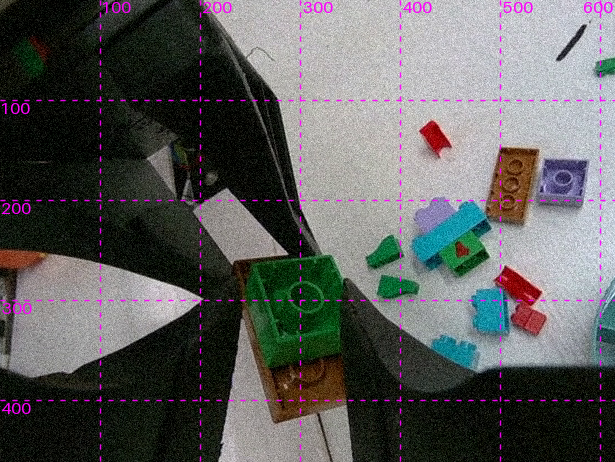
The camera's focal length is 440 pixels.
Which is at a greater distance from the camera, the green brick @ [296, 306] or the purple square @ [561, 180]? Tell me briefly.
The farther one is the purple square.
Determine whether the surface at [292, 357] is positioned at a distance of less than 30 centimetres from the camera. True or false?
true
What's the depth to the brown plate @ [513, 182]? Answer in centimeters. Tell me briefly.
Roughly 37.1 centimetres.
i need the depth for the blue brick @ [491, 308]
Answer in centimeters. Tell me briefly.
The camera is 32.8 centimetres from the blue brick @ [491, 308].
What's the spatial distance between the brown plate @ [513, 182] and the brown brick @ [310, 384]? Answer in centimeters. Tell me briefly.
Somewhere around 29.7 centimetres.
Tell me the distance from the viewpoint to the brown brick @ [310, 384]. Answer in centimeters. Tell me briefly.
14.9 centimetres, roughly.
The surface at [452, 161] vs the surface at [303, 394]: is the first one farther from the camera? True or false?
true
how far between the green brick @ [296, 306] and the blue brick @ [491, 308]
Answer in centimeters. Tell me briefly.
They're about 22.5 centimetres apart.
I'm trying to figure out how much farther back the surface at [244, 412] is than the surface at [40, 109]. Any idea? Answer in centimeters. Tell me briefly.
The gap is 34.1 centimetres.
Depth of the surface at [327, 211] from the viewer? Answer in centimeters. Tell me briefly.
Roughly 46.3 centimetres from the viewpoint.
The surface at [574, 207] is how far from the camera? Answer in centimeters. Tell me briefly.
Around 34.8 centimetres.
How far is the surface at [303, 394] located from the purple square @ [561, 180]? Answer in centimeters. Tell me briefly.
Around 30.7 centimetres.
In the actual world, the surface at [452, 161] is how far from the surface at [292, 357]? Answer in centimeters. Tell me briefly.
Roughly 31.8 centimetres in a straight line.
